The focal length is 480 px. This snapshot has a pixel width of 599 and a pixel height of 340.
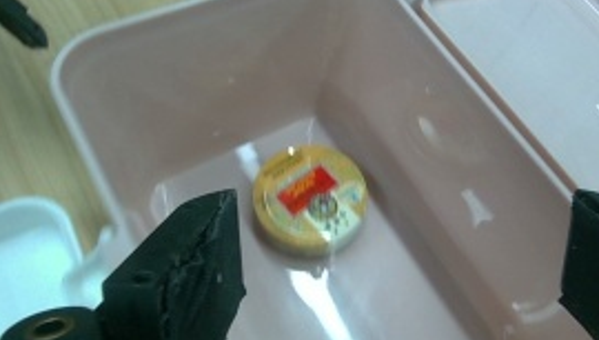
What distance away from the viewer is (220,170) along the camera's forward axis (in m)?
0.327

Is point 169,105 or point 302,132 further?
point 302,132

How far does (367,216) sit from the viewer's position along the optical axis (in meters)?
0.313

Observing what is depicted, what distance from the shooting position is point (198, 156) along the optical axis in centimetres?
32.1

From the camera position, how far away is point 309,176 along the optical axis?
12.05 inches

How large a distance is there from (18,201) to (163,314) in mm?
257

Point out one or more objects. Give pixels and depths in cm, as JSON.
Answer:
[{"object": "red label", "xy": [305, 190], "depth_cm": 30.2}]

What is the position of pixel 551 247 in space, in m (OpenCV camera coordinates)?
(0.123, 0.038, 0.221)

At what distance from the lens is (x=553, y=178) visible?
0.669ft

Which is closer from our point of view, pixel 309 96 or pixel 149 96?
pixel 149 96

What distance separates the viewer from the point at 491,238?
256 mm

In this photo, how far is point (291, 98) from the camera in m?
0.322

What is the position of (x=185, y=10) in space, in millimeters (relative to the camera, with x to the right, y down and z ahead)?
(-51, -73, 230)

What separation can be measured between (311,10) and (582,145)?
0.162 meters

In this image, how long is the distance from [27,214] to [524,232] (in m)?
0.273

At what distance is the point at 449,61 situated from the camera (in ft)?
0.746

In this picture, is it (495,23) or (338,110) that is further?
(338,110)

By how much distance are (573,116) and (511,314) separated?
122mm
